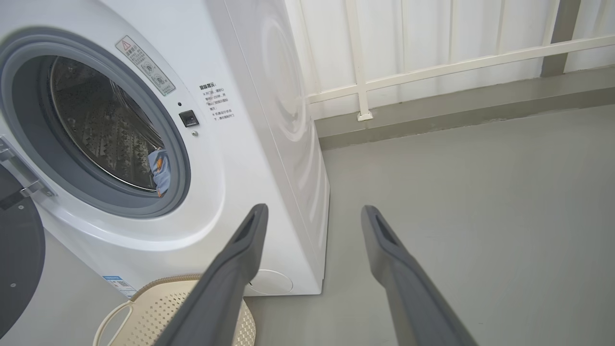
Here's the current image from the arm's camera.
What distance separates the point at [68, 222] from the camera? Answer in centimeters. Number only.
46.4
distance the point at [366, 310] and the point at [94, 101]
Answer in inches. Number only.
30.3
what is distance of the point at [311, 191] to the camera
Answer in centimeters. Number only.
54.0
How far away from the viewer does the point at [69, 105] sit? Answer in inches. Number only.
17.7
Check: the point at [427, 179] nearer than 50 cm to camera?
No.
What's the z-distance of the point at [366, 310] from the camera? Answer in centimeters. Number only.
46.3
